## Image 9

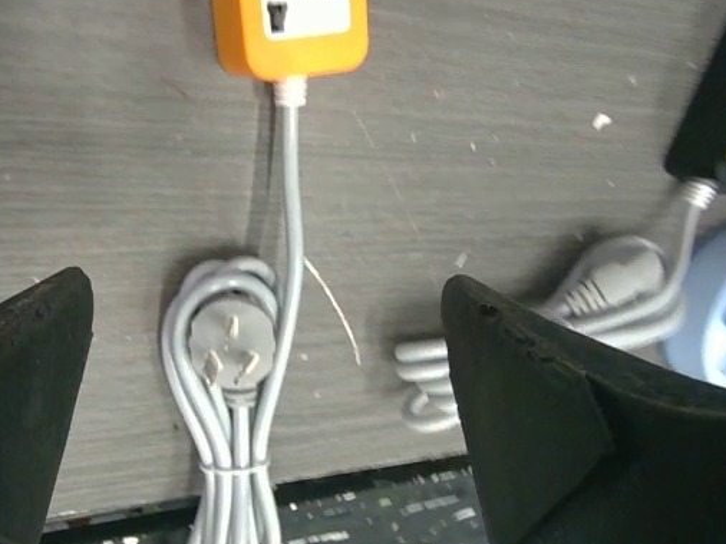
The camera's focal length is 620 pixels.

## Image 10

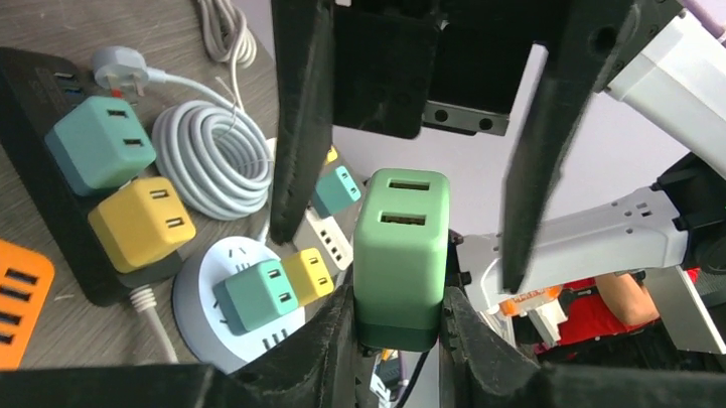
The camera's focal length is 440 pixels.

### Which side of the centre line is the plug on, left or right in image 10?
left

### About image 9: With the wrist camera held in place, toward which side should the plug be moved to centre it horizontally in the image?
right

